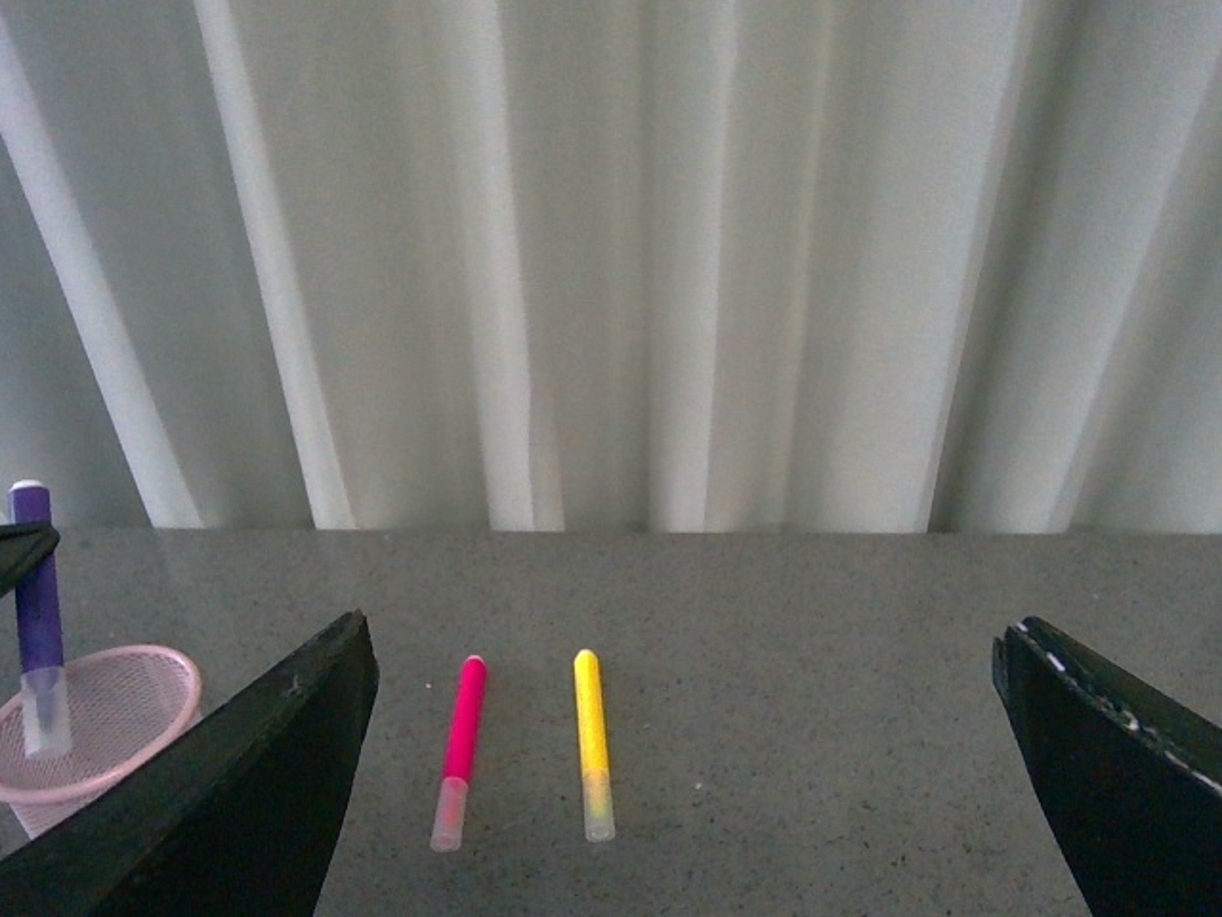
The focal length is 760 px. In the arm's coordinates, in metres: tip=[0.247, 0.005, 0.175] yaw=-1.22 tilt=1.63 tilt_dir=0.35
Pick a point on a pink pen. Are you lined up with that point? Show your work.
Pink pen: at (459, 747)
Where the gripper would land if it went straight down: below the image
Offset right in the image ≈ -0.106 m
Offset up in the image ≈ 0.242 m
Image right, in the arm's axes = (cos(yaw), sin(yaw)) = (cos(-1.22), sin(-1.22)) = (0.344, -0.939)
Image up, in the arm's axes = (-sin(yaw), cos(yaw)) = (0.939, 0.344)
Move = offset right · image right + offset up · image up = -0.106 · (0.344, -0.939) + 0.242 · (0.939, 0.344) = (0.191, 0.183) m
Target = tip + move = (0.247, 0.005) + (0.191, 0.183) = (0.438, 0.188) m
Distance to move = √(0.191² + 0.183²) = 0.265 m
Lined up (within 0.02 m)? 0.265 ≥ 0.02, so no
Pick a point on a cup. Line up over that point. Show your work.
Cup: at (96, 723)
Where the gripper would land if it went straight down: below the image
Offset right in the image ≈ -0.272 m
Offset up in the image ≈ 0.199 m
Image right, in the arm's axes = (cos(yaw), sin(yaw)) = (cos(-1.22), sin(-1.22)) = (0.344, -0.939)
Image up, in the arm's axes = (-sin(yaw), cos(yaw)) = (0.939, 0.344)
Move = offset right · image right + offset up · image up = -0.272 · (0.344, -0.939) + 0.199 · (0.939, 0.344) = (0.093, 0.324) m
Target = tip + move = (0.247, 0.005) + (0.093, 0.324) = (0.340, 0.329) m
Distance to move = √(0.093² + 0.324²) = 0.337 m
Lined up to begin with (within 0.02 m)? 0.337 ≥ 0.02, so no
